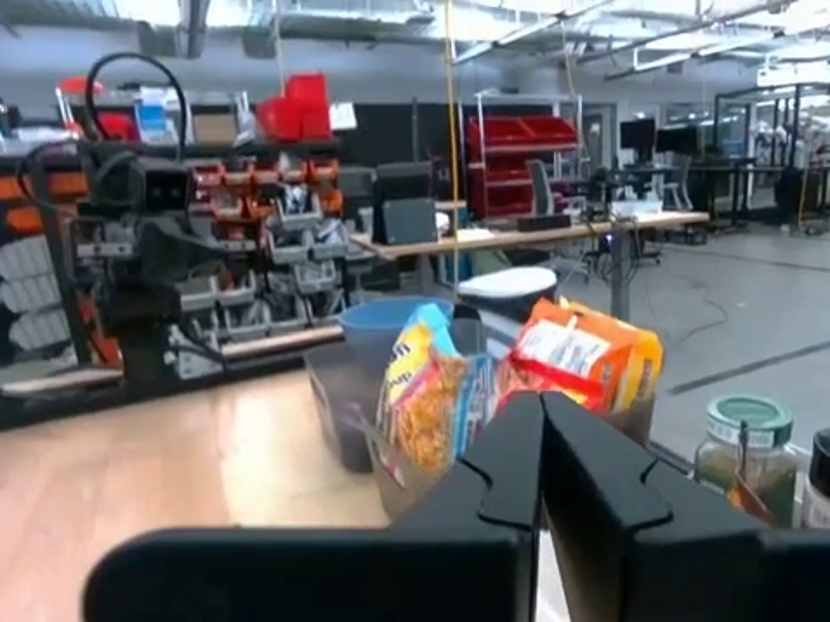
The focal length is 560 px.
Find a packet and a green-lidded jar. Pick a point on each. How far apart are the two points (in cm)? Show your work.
Packet: at (438, 384), depth ≈ 36.5 cm
Green-lidded jar: at (740, 414), depth ≈ 30.7 cm
Offset across the image ≈ 17.0 cm
Depth offset = 36.5 - 30.7 = 5.8 cm
Distance = √(offset across the image² + depth offset²) = √(17.0² + 5.8²) = 18.0 cm
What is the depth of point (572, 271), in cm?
450.5
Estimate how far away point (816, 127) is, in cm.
561.8
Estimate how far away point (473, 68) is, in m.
5.248
